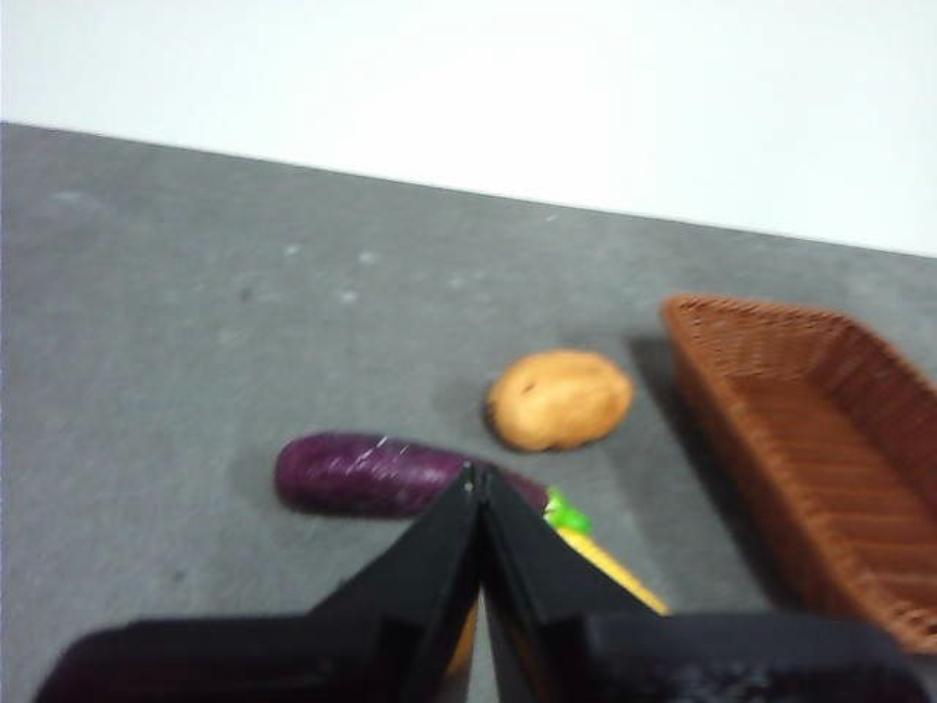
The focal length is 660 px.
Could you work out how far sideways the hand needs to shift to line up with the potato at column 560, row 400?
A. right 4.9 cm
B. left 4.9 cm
A.
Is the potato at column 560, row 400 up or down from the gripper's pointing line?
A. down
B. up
A.
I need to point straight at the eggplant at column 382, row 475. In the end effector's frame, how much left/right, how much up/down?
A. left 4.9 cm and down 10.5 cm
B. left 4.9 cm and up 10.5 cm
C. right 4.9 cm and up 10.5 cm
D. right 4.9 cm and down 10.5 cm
A.
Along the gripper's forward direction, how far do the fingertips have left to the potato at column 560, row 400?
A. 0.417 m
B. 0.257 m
B.
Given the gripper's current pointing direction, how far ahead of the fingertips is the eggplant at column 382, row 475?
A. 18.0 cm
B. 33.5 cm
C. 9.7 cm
A.
